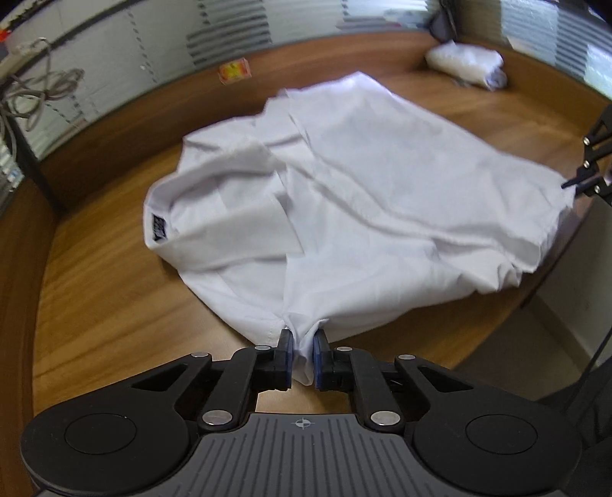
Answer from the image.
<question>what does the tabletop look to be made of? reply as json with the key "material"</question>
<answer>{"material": "wood"}</answer>
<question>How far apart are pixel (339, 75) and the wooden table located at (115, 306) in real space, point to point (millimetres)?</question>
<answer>621mm.</answer>
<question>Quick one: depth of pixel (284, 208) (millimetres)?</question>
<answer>273mm.</answer>
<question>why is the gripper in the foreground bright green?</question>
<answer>it isn't green, the gripper in the foreground is black and dark grey.</answer>
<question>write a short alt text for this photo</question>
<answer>a robot gripper pinches the edge of a crumpled garment spread out on a table.</answer>
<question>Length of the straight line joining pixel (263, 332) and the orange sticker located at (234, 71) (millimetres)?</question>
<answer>496mm.</answer>
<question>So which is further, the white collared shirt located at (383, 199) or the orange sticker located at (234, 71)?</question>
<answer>The orange sticker.</answer>
